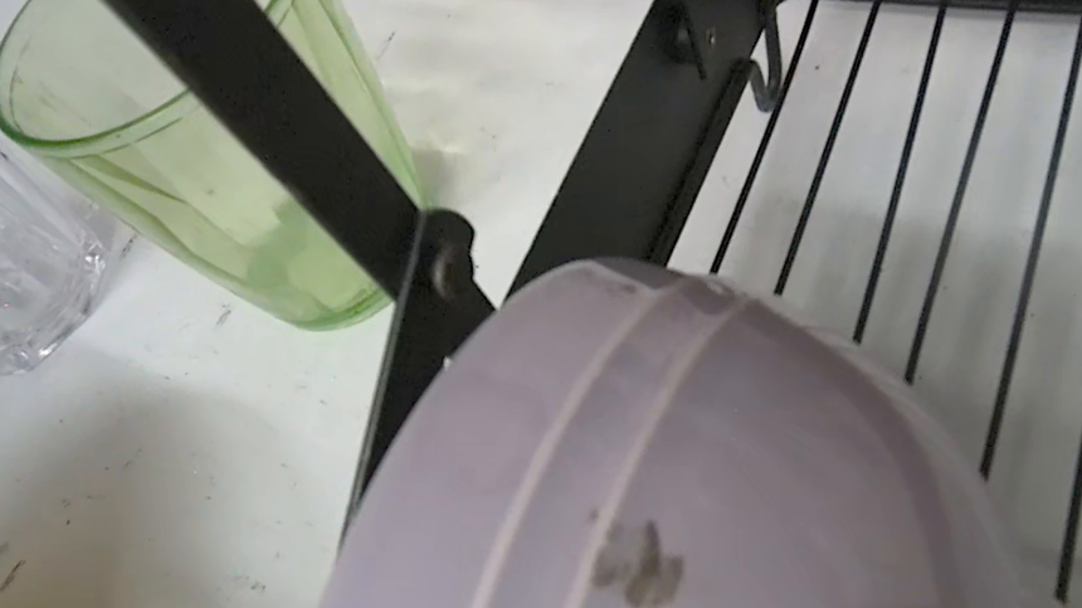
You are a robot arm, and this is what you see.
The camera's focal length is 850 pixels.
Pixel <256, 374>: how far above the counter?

0.0 cm

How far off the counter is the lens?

18.2 cm

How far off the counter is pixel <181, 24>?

14.4 cm

